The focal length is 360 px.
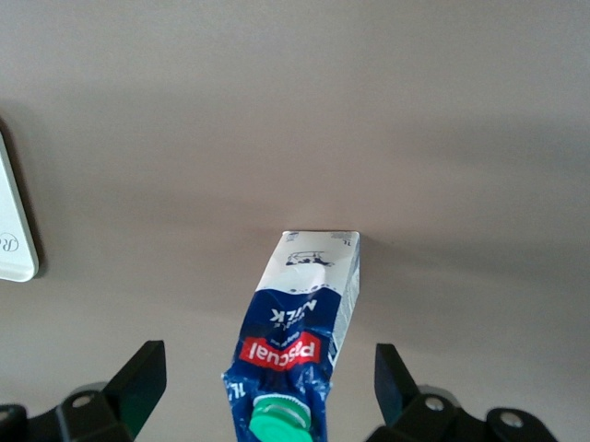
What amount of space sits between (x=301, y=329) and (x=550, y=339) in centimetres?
28.4

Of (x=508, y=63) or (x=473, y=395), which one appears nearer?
(x=508, y=63)

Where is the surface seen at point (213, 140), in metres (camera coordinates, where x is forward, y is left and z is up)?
(0.333, 0.078, 0.077)

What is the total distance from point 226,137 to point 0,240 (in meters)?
0.347

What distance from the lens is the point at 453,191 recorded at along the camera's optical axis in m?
0.306

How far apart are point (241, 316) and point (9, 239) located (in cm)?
31.0

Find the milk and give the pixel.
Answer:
(300, 322)

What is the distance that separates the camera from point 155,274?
16.36 inches

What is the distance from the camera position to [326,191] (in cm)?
33.0

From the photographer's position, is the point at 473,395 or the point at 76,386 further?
the point at 76,386

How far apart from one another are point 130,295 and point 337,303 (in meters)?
0.310

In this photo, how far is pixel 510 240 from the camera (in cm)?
31.3

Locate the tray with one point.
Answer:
(13, 230)

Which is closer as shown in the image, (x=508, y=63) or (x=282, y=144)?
(x=508, y=63)

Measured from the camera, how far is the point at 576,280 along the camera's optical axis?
31.5cm

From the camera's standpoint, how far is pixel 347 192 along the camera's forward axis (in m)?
0.327

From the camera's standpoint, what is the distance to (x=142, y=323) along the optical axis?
0.454 meters

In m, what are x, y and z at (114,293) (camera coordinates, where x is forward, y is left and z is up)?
(0.442, 0.227, -0.088)

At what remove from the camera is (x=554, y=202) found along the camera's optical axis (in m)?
0.292
